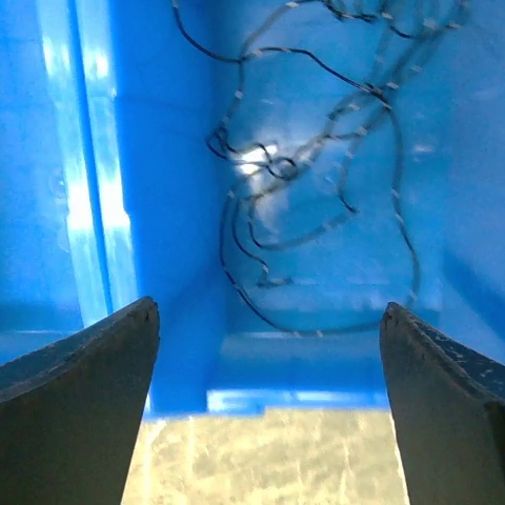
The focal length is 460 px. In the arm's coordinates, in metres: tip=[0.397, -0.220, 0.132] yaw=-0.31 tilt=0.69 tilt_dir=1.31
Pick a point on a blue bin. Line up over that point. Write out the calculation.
Blue bin: at (1, 210)
Going straight down, the gripper lands at: (286, 248)
Error right in the image ≈ -0.169 m
Error up in the image ≈ 0.018 m
Image right, in the arm's axes = (cos(yaw), sin(yaw)) = (cos(-0.31), sin(-0.31)) = (0.952, -0.305)
Image up, in the arm's axes = (-sin(yaw), cos(yaw)) = (0.305, 0.952)
Move = error right × image right + error up × image up = -0.169 × (0.952, -0.305) + 0.018 × (0.305, 0.952) = (-0.155, 0.069) m
Target = tip + move = (0.397, -0.220) + (-0.155, 0.069) = (0.242, -0.151) m
Distance to move = √((-0.155)² + 0.069²) = 0.170 m
Lined up before moving (within 0.02 m)? 0.170 ≥ 0.02, so no
